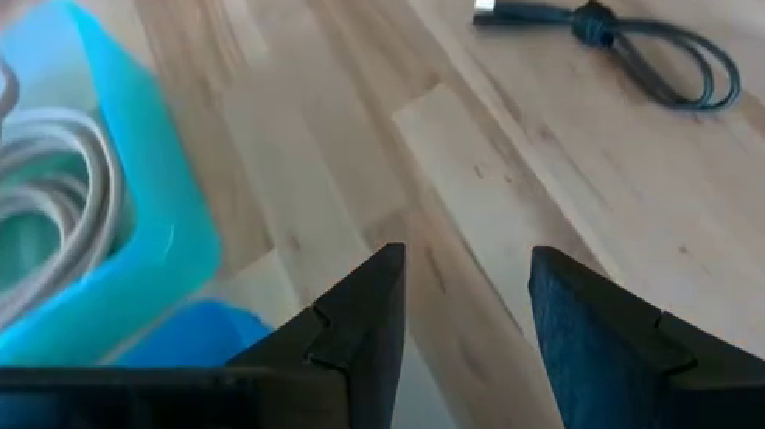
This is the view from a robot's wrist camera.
What 3D move, in the hand's own frame, puts the fingertips on the teal bin at x=104, y=75?
Options: left: 0.183 m, then up: 0.022 m, then forward: 0.173 m | right: 0.183 m, then up: 0.022 m, then forward: 0.173 m | left: 0.183 m, then down: 0.022 m, then forward: 0.173 m | right: 0.183 m, then down: 0.022 m, then forward: 0.173 m
left: 0.183 m, then up: 0.022 m, then forward: 0.173 m
